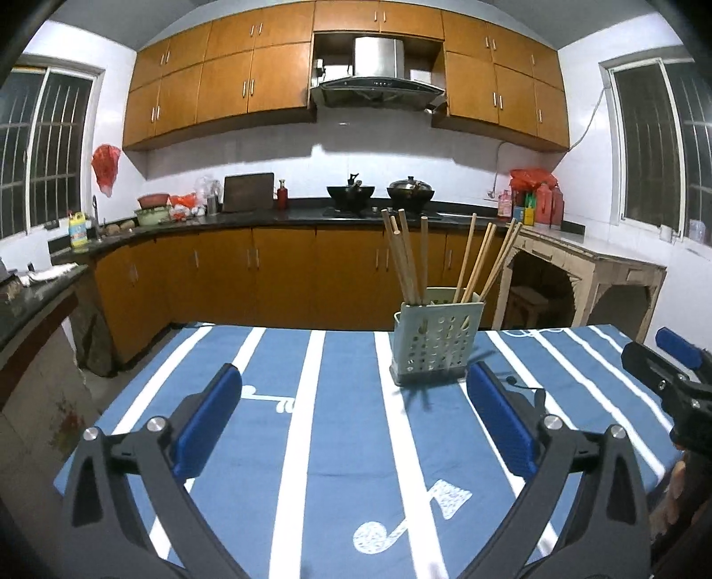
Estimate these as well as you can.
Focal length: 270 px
Distance of the surface at <272, 320> from the lens? Reply in plain English. -> 1.69 meters, roughly.
For this image, is the surface at <235, 320> less than 0.8 meters away from the camera? (Y/N) -> N
Does the surface at <252, 297> appear deeper in the image than the surface at <381, 378>? (Y/N) -> Y
Give me the range from the camera to the surface at <285, 173>. Reply in plain English. -> It's 1.89 meters away.
What's the range from the camera to the surface at <259, 99>? Reply in plain English. -> About 1.37 meters.
What's the camera depth reading for the surface at <495, 302>? Reply in plain English. -> Looks like 1.67 meters.
Distance between the surface at <495, 302> and the surface at <381, 378> please
Reply in plain English. -> Approximately 1.53 meters.
Please give distance of the surface at <259, 99> from the surface at <235, 320>. Reply in plain English. -> That's roughly 1.48 meters.
